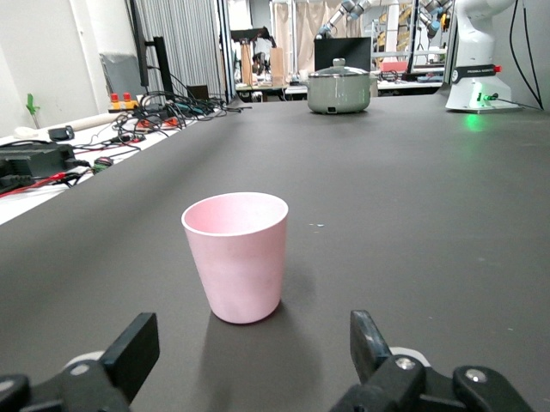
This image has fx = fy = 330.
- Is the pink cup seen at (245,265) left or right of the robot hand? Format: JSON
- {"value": "left"}
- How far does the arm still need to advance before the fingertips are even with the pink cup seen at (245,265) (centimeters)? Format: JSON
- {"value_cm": 6}
